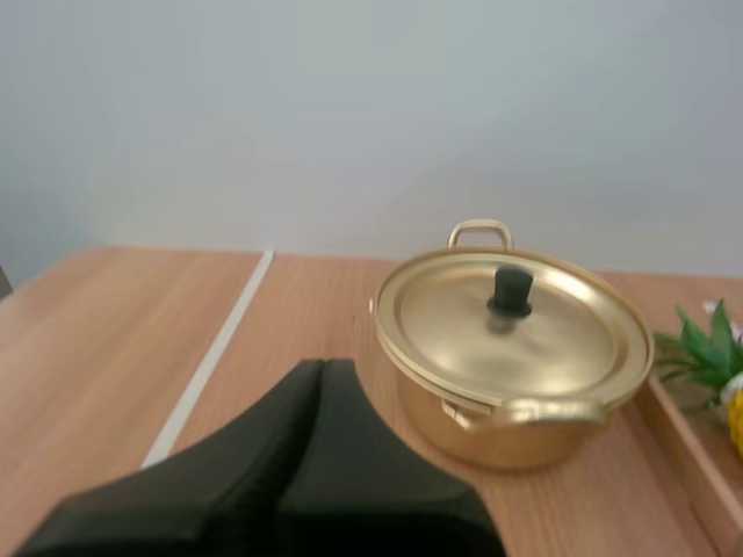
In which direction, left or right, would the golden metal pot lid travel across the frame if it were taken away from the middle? right
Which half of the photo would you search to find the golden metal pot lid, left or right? right
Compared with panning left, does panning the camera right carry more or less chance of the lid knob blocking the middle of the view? more
